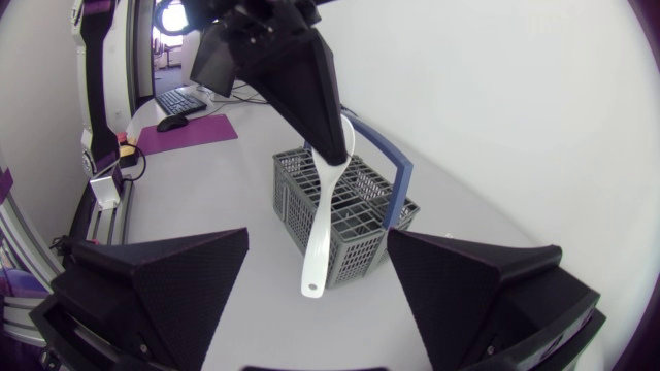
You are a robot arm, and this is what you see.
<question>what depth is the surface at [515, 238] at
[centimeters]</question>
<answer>I'd say 45.2 centimetres.</answer>
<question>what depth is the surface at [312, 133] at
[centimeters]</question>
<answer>I'd say 13.9 centimetres.</answer>
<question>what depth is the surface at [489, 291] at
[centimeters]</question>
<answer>I'd say 3.9 centimetres.</answer>
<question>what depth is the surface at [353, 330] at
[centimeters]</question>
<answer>I'd say 26.9 centimetres.</answer>
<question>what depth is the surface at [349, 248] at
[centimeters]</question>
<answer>I'd say 26.9 centimetres.</answer>
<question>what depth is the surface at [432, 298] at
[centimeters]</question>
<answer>I'd say 6.2 centimetres.</answer>
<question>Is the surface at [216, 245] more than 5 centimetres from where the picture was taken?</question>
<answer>Yes.</answer>
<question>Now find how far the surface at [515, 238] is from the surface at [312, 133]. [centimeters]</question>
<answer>I get 64.7 centimetres.</answer>
